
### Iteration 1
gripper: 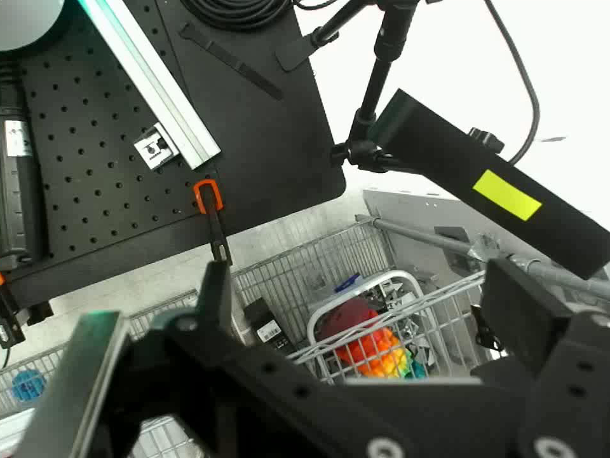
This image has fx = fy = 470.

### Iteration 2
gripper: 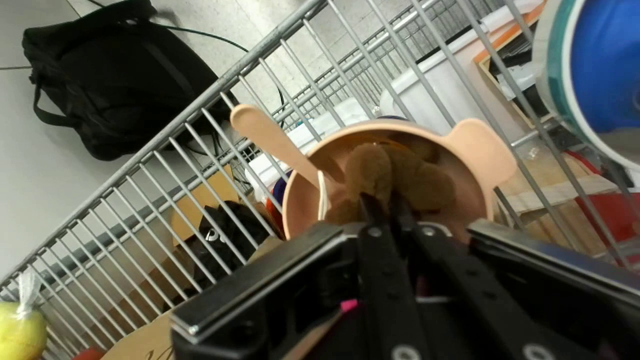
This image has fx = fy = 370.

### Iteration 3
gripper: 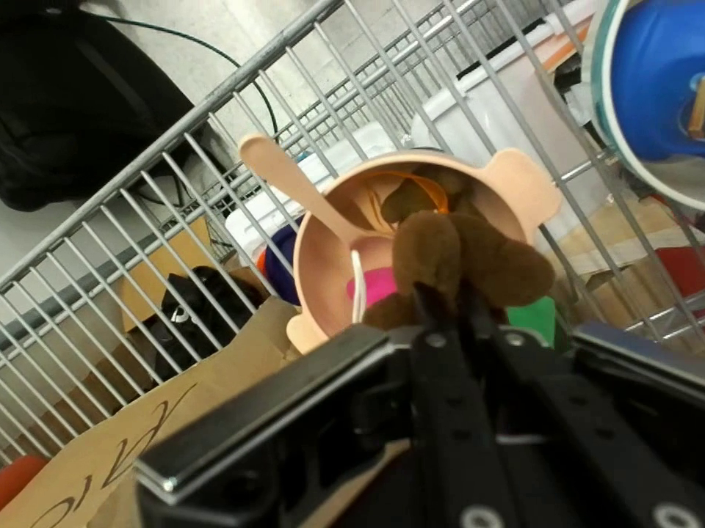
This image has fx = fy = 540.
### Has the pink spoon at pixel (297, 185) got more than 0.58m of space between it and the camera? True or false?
False

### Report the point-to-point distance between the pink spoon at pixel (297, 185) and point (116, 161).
0.695m

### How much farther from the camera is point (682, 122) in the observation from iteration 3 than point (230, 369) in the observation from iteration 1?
0.123m

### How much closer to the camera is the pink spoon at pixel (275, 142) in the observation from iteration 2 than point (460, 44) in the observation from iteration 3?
0.684m

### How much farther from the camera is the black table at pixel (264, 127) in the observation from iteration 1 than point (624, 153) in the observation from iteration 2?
0.402m

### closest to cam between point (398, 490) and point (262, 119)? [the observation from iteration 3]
Point (398, 490)

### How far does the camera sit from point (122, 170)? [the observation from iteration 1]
0.537m

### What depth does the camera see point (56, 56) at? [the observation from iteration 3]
0.809m

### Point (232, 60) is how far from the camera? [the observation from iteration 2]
1.005m

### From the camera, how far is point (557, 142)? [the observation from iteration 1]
1.556m

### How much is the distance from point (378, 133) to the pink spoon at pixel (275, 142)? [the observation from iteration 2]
0.056m

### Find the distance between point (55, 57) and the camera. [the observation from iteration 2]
0.674m

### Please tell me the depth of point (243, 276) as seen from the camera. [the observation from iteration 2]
0.101m

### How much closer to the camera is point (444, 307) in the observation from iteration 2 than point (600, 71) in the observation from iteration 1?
1.479m

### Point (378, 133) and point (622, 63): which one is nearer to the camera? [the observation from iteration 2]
Point (622, 63)

